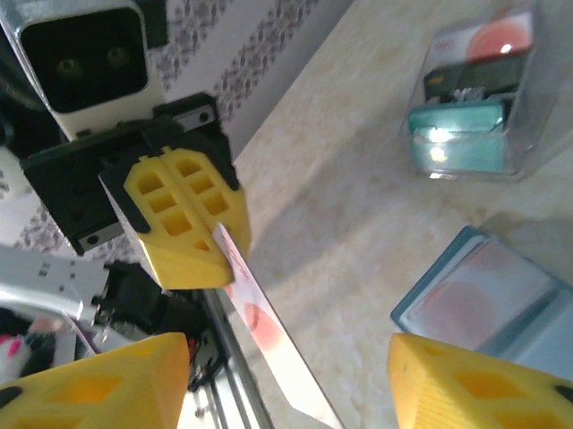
which of the card holder at [546, 332] and the spot at pixel [206, 155] does the camera see from farther away the card holder at [546, 332]
What's the distance from my viewpoint to the spot at pixel [157, 96]? (in cm) about 17.2 cm
Of the two, the spot at pixel [429, 291] and the spot at pixel [277, 290], which one is farther back? the spot at pixel [277, 290]
For the spot at pixel [429, 123] and the spot at pixel [7, 225], whose distance to the camera is larger? the spot at pixel [7, 225]
How much distance separates the camera from the spot at pixel [80, 200]? (in cm) about 16.9 cm
